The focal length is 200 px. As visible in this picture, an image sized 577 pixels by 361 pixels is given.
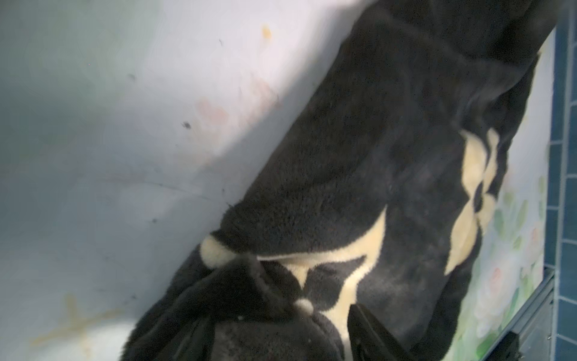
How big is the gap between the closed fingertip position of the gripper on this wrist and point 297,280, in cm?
1.7

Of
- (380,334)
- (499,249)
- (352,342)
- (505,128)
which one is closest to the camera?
(380,334)

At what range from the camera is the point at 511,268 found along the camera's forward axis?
32.3cm

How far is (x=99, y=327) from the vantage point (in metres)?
0.10

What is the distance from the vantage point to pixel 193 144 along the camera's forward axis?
11.0 centimetres

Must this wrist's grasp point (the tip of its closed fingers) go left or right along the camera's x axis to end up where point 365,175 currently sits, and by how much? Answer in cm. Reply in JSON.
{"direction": "right", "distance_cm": 4.2}

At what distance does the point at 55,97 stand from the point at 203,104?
0.194 feet

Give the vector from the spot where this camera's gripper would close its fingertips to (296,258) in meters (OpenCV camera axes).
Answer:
(0.006, -0.016, 0.008)

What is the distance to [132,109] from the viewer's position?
98mm

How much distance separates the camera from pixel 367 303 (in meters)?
0.14

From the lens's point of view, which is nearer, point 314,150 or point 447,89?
point 314,150

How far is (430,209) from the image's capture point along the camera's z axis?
14.7cm

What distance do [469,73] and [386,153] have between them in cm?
9.9

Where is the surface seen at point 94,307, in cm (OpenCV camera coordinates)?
(-9.3, 5.5, 9.8)

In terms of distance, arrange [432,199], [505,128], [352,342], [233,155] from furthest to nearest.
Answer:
1. [505,128]
2. [432,199]
3. [233,155]
4. [352,342]

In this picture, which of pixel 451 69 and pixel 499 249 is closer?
pixel 451 69

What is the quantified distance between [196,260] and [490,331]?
457 mm

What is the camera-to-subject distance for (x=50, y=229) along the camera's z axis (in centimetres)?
8.9

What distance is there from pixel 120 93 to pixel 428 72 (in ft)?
0.57

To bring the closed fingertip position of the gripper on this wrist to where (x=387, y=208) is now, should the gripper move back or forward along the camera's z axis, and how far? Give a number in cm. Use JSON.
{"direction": "forward", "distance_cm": 3.3}

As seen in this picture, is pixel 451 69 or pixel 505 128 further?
pixel 505 128

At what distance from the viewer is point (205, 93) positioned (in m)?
0.11

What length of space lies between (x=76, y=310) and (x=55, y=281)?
1.6 centimetres

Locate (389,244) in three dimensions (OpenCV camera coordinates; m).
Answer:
(0.070, 0.036, 0.134)

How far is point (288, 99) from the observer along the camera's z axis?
13.0 centimetres

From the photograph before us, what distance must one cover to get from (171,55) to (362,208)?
123 mm

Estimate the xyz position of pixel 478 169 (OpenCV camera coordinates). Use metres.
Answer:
(0.158, -0.013, 0.163)
